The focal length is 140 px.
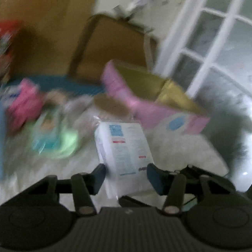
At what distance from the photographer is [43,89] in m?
0.314

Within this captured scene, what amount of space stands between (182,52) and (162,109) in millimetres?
492

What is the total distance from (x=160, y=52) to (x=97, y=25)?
0.349 m

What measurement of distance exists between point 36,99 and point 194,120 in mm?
379

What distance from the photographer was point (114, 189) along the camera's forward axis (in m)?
0.140

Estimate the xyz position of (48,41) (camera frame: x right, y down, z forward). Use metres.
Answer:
(-0.261, -0.285, 0.374)

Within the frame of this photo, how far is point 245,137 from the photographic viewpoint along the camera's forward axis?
40.3cm

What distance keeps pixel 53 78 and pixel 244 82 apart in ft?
2.132

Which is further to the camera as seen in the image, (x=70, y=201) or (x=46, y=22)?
(x=46, y=22)

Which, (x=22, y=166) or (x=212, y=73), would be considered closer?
(x=22, y=166)

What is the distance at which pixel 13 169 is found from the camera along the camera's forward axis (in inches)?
5.59

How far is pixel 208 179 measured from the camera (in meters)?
0.081

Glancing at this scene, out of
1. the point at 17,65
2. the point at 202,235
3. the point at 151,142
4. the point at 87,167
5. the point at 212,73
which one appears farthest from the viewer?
the point at 212,73

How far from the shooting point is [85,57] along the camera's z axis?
0.481 metres

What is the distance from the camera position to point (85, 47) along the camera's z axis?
456 mm

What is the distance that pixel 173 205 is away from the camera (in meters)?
0.060

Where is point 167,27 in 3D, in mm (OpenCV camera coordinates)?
(197, -481, 561)

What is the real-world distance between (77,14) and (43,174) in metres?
0.481

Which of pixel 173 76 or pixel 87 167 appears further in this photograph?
pixel 173 76

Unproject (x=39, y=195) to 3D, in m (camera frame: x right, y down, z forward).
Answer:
(-0.047, 0.037, 0.062)

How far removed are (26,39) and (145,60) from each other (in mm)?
494

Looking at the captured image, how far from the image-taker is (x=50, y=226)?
0.041 meters

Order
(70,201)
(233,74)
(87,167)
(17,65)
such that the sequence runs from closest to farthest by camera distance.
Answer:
(70,201) < (87,167) < (17,65) < (233,74)
